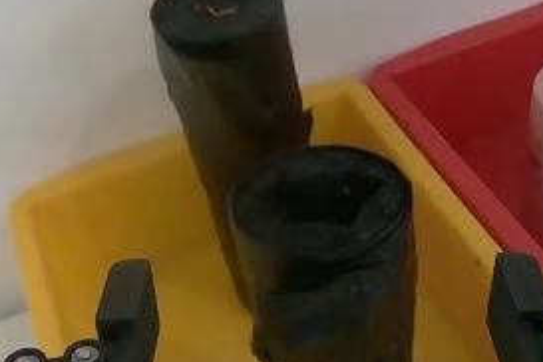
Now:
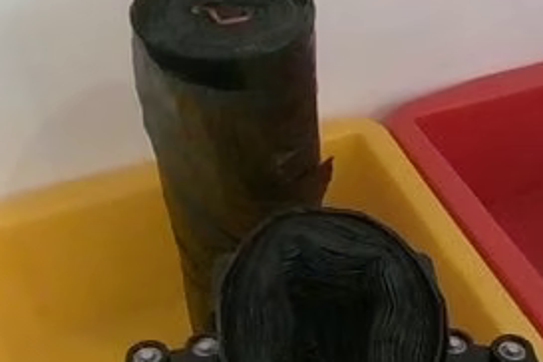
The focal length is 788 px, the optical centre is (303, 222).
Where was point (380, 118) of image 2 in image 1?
[362, 78]
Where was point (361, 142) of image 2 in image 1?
[347, 99]
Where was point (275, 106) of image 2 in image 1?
[260, 71]
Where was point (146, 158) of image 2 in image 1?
[175, 122]
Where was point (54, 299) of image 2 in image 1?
[115, 245]
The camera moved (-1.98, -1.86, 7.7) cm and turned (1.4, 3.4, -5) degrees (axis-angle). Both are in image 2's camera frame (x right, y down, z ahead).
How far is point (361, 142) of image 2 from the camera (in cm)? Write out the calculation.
Match in image 1: (347, 99)
Lens distortion: small
Corrected for the turn = (347, 99) rotated by (-1.4, -3.4, 5) degrees = (310, 121)
Shift in x = 310 − 361 = -51 px
Pixels from centre = 310 − 303 = 7 px
Depth = (focal length × move right − pixels from centre × move ahead) ÷ shift = (788 × (-1.98) − 7 × 7.7) ÷ (-51) = (-1560.24 − 53.9) ÷ (-51) = -1614.14 ÷ (-51) = 31.6 cm
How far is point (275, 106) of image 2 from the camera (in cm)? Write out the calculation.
Match in image 1: (260, 71)
Lens distortion: small
Corrected for the turn = (260, 71) rotated by (-1.4, -3.4, 5) degrees = (226, 85)
Shift in x = 226 − 275 = -49 px
Pixels from centre = 226 − 303 = -77 px
Depth = (focal length × move right − pixels from centre × move ahead) ÷ shift = (788 × (-1.98) − (-77) × 7.7) ÷ (-49) = (-1560.24 − (-592.9)) ÷ (-49) = -967.34 ÷ (-49) = 19.7 cm
